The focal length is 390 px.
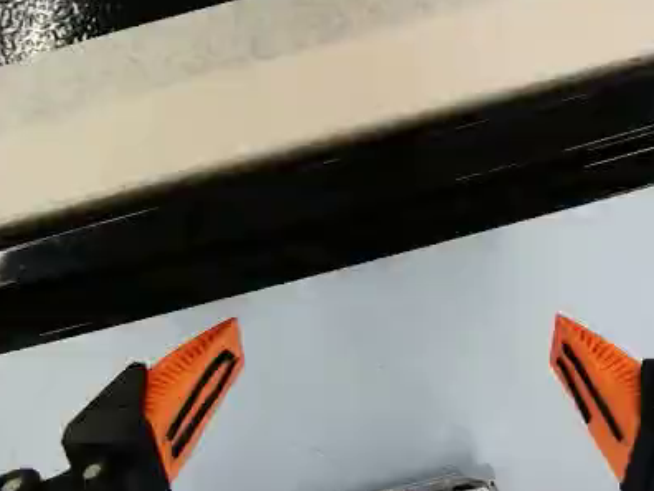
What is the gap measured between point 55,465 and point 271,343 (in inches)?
23.30

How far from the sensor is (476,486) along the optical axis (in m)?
0.826

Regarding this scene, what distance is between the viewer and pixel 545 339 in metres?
0.852

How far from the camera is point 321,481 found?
3.082ft

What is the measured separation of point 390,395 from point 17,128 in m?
0.888

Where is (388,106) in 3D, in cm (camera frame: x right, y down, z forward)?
(2.1, -4.7, 13.2)

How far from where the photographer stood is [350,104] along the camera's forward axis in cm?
13.4

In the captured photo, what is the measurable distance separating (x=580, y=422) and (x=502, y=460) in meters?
0.202

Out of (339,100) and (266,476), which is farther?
(266,476)

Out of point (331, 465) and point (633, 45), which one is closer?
point (633, 45)

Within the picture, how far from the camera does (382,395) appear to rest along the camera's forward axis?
91.4 cm

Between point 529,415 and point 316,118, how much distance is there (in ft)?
3.182

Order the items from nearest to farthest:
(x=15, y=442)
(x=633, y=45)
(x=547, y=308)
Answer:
(x=633, y=45) → (x=547, y=308) → (x=15, y=442)

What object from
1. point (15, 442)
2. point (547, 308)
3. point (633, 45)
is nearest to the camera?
point (633, 45)

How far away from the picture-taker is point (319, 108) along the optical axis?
0.137 metres

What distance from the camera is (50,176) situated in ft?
0.506

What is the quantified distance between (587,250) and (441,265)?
1.126ft

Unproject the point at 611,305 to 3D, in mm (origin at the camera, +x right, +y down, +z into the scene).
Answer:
(663, 140, 828)

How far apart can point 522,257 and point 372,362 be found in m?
0.429

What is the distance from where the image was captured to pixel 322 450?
938 mm

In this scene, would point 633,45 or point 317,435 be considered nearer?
point 633,45

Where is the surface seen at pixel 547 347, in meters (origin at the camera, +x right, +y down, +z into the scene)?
(0.511, 0.239, 0.850)

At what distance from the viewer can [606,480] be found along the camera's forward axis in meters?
0.828
